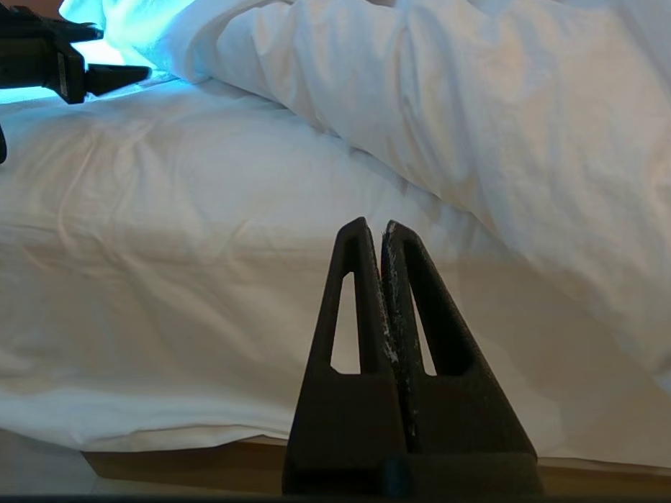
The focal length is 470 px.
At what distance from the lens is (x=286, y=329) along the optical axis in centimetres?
39.6

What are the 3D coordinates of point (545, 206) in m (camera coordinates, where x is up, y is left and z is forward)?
(0.027, -0.126, 0.275)

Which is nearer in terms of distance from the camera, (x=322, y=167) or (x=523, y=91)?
(x=523, y=91)

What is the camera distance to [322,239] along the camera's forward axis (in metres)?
0.363

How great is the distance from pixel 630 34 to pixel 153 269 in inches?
15.93

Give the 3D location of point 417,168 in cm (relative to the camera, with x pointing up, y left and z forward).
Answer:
(6.0, -6.0, 33.7)

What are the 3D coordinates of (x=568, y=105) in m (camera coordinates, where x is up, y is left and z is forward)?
(0.089, -0.142, 0.278)

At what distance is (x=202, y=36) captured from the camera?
1.575ft

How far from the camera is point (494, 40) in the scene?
301mm

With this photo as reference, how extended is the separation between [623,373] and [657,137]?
198mm

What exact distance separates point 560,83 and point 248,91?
1.120 ft

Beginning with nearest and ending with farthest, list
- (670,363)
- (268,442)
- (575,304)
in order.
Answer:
1. (670,363)
2. (575,304)
3. (268,442)

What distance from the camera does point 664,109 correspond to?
0.283 meters

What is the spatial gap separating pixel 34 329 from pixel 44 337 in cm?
1.2

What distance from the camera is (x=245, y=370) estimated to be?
42.7 cm

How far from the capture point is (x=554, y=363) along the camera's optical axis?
38.2cm

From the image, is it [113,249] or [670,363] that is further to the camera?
[113,249]

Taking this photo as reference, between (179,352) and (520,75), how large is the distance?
370 millimetres

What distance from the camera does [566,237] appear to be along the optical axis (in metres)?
0.273

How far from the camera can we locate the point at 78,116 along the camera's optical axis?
0.487 metres

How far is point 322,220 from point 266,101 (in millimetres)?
194

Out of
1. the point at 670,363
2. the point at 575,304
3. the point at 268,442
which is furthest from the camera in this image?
the point at 268,442

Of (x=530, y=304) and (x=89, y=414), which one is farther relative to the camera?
(x=89, y=414)
